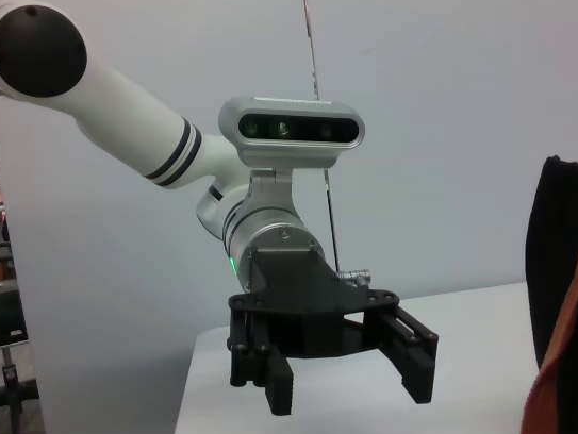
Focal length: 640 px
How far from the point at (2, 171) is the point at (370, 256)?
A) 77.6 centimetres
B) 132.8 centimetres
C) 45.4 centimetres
C)

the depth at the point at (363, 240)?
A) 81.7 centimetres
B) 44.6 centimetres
A)

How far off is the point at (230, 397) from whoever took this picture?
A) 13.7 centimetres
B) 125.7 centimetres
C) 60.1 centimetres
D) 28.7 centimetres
C)

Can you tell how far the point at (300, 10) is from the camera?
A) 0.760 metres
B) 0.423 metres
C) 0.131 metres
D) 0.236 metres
A)

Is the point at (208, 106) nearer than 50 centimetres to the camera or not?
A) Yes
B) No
B)

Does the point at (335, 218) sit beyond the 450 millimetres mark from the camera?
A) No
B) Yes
B)

